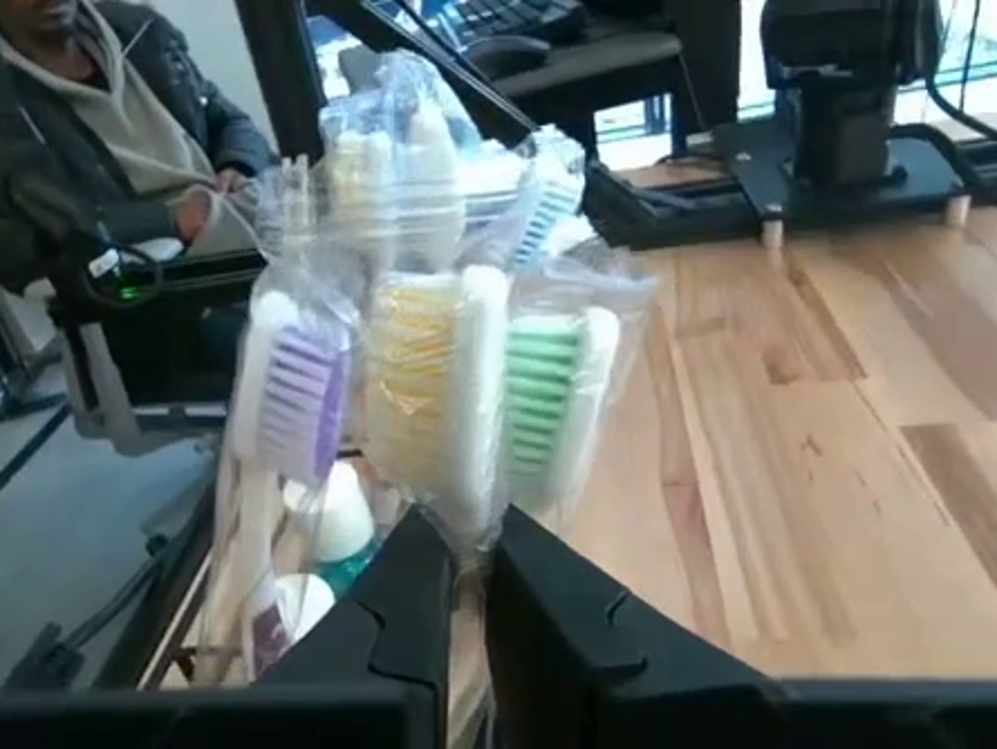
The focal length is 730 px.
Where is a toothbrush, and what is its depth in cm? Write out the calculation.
Location: (440, 312)
Endpoints: (427, 500), (442, 274)
Apparent size = sqrt((442 - 427)^2 + (500 - 274)^2) = 226 px
Real size ≈ 3.0 cm
Depth = focal length * real size / apparent size = 730 * 3.0 / 226 = 9.7 cm
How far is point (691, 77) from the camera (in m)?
0.789
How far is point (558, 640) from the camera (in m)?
0.066
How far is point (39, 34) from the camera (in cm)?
121.0
